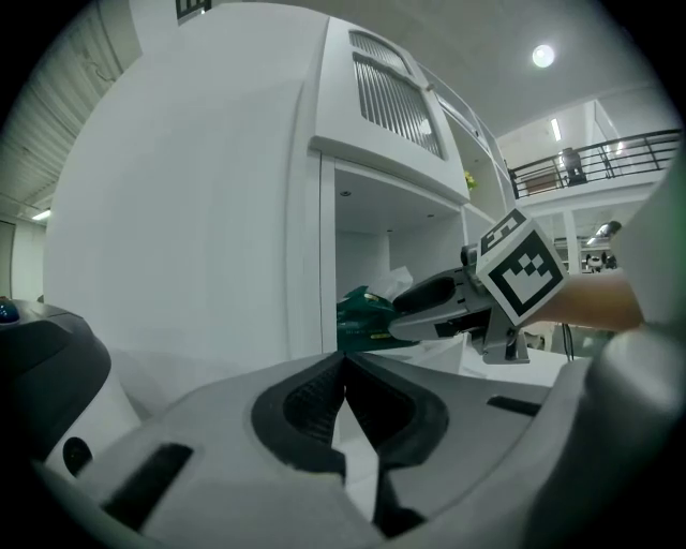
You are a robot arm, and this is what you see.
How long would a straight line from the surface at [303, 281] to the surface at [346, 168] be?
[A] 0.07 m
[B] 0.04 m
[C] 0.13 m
C
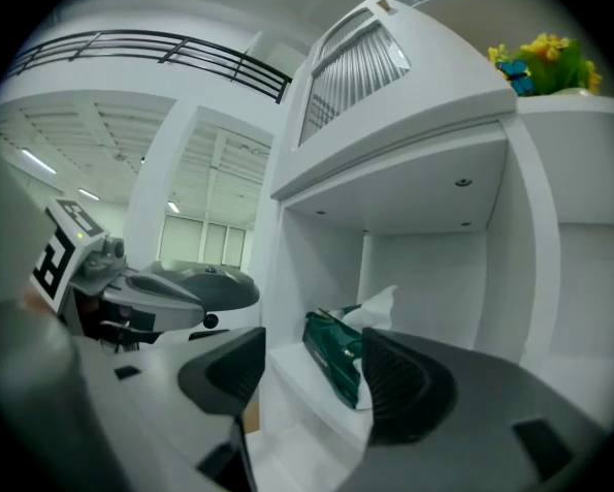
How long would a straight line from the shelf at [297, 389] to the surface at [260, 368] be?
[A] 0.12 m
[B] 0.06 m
A
